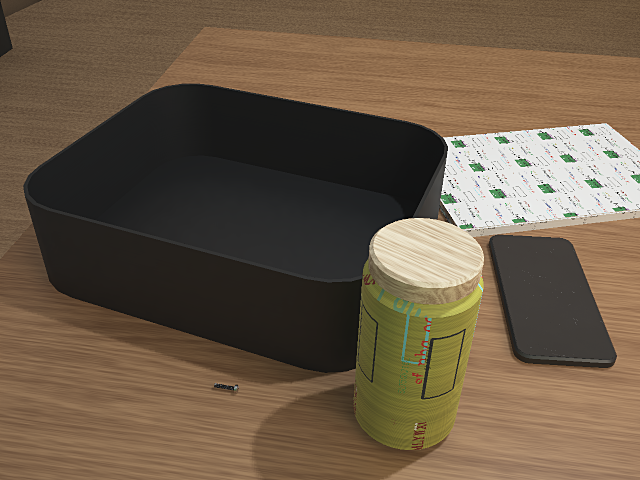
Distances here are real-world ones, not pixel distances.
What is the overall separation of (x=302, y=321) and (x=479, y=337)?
0.14 meters

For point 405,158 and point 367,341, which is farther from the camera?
point 405,158

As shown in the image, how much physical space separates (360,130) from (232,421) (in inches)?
12.09

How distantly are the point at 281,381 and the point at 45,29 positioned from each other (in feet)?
9.98

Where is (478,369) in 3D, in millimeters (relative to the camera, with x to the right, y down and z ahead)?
(113, 92, 476)

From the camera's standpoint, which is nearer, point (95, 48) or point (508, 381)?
point (508, 381)

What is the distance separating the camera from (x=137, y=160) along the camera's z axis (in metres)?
0.65

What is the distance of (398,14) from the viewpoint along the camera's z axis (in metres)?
3.30

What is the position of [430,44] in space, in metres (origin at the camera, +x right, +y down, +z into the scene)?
(0.166, -0.293, 1.000)

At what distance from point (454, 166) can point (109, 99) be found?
203.7 centimetres

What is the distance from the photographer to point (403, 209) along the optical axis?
24.98 inches

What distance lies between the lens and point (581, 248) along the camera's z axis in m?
0.59

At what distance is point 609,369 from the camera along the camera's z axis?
0.48 meters

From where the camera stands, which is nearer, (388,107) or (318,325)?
(318,325)

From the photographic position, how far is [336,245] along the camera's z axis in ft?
1.93

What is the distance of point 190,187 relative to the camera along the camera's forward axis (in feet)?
2.16

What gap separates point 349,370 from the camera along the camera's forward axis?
0.47m
